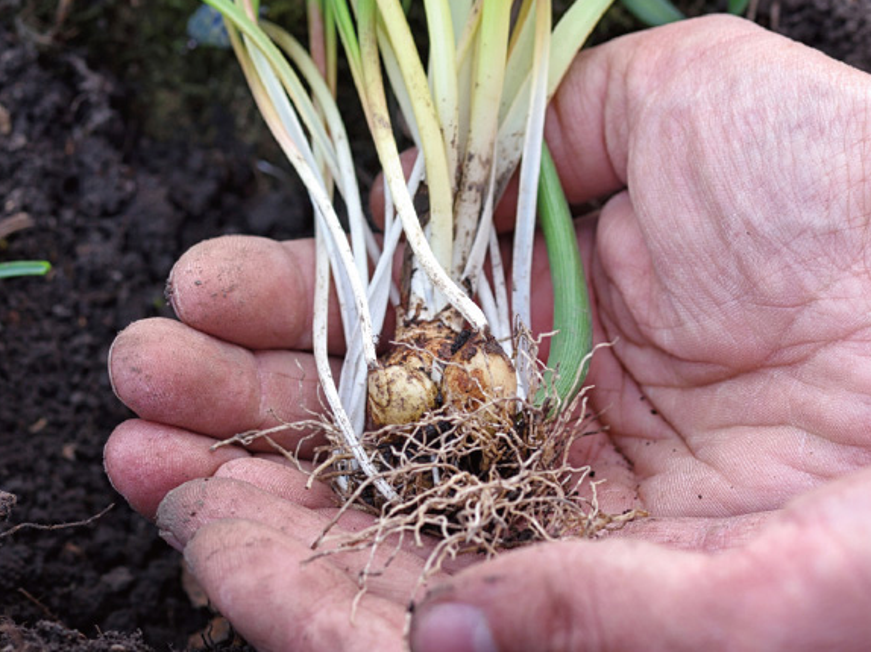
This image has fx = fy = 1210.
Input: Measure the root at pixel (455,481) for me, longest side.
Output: 77 mm
